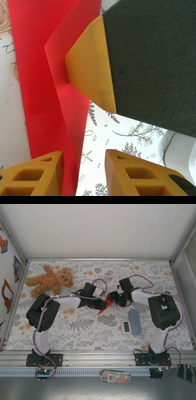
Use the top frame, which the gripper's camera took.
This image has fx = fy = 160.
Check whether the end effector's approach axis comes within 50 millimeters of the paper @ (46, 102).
yes

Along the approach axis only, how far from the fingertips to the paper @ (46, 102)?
31 millimeters

